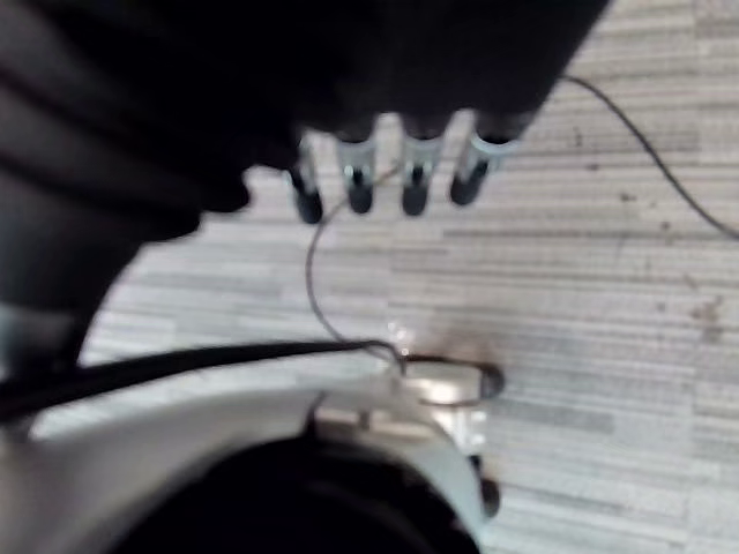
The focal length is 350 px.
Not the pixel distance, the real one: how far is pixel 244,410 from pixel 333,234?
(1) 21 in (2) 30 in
1
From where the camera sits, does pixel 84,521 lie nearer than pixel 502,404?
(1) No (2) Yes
2
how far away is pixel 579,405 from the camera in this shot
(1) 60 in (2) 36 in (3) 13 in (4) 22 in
4
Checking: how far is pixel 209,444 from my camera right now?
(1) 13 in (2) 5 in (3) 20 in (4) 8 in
2
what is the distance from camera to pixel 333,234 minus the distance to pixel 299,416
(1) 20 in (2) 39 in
1
